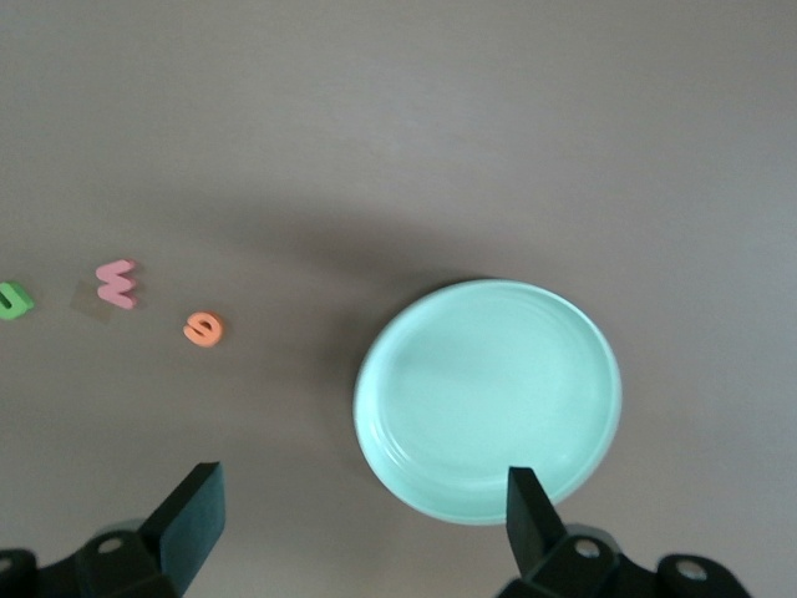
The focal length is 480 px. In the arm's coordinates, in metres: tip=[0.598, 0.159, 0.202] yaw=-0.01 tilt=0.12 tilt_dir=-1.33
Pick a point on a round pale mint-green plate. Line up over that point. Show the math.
Round pale mint-green plate: pixel (491, 376)
Spot straight below the gripper: (376, 318)
Error right in the image ~ 0.087 m
Error up in the image ~ -0.048 m
Image right, in the arm's axes = (cos(yaw), sin(yaw)) = (cos(-0.01), sin(-0.01)) = (1.000, -0.010)
Image up, in the arm's axes = (-sin(yaw), cos(yaw)) = (0.010, 1.000)
Move = error right * image right + error up * image up = 0.087 * (1.000, -0.010) + (-0.048) * (0.010, 1.000) = (0.087, -0.049) m
Target = tip + move = (0.598, 0.159) + (0.087, -0.049) = (0.685, 0.110) m
Distance to move = sqrt(0.087**2 + (-0.049)**2) = 0.100 m
Lined up before the move (within 0.02 m)? 0.100 >= 0.02, so no
